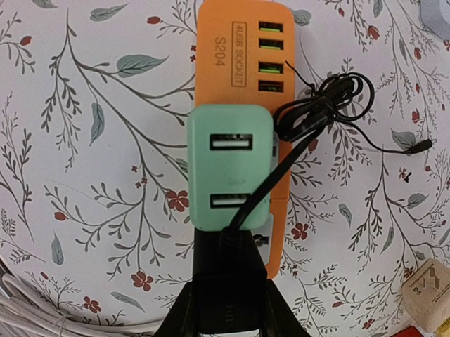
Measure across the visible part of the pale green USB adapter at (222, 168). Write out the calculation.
Actual size ≈ 3.3 cm
Edge pixels: (188, 168), (270, 168)
Apparent size = 270 - 188 = 82 px
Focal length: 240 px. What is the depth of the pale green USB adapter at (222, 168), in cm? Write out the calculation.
Distance = focal length × actual size / apparent size = 240 × 3.3 / 82 = 9.7 cm
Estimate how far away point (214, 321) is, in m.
0.09
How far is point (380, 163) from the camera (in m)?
0.16
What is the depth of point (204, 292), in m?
0.08
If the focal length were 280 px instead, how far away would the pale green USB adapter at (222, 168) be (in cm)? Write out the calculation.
Distance = focal length × actual size / apparent size = 280 × 3.3 / 82 = 11.3 cm
